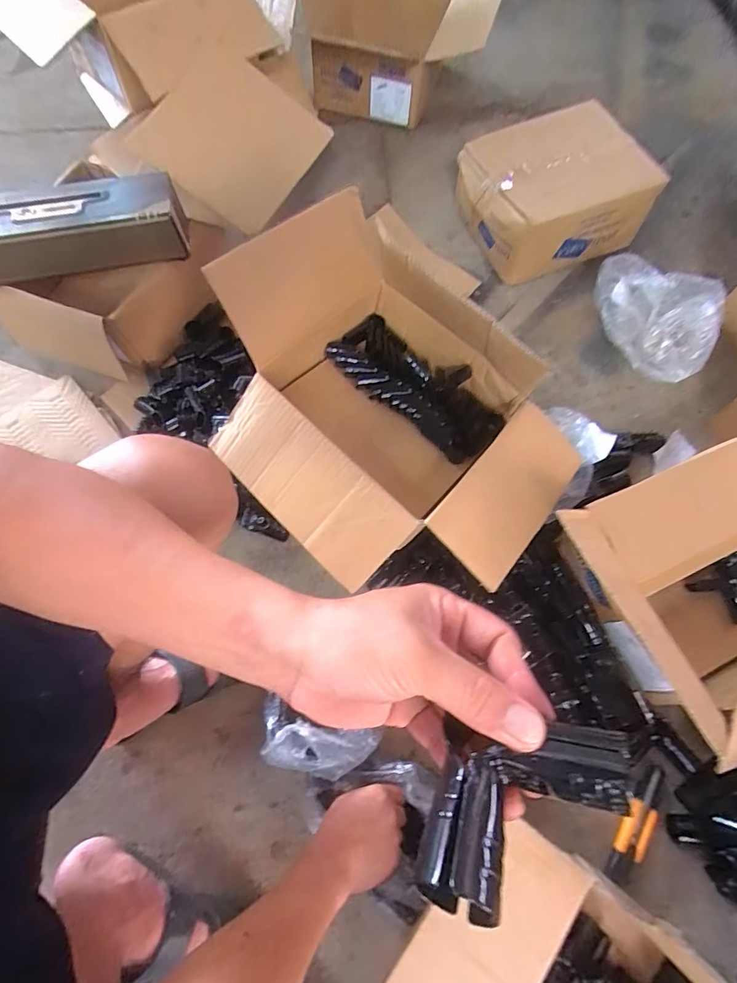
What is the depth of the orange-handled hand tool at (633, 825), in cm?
57.9
